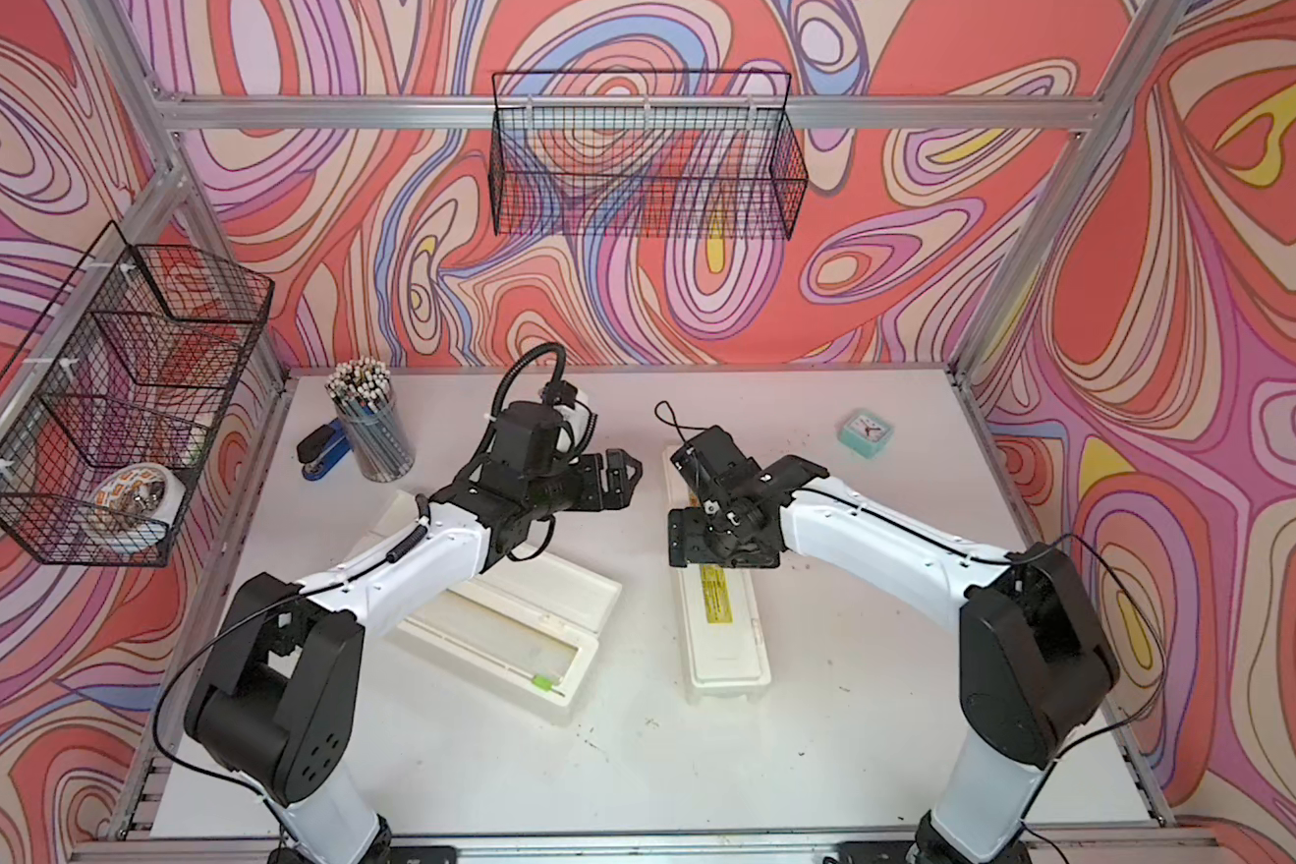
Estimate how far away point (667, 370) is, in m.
1.263
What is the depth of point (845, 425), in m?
1.124
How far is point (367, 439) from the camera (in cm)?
100.9
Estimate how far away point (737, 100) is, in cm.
92.2
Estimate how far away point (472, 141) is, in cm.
95.6
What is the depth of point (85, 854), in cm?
78.8
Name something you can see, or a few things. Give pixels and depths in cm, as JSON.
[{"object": "cup of pencils", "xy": [363, 389], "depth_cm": 95.3}, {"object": "tape roll in basket", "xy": [138, 490], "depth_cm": 74.3}]
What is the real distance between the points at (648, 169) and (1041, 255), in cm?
59.4
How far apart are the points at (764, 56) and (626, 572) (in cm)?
68.8
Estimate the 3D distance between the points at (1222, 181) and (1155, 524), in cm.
38.2
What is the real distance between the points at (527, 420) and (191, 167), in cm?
64.7
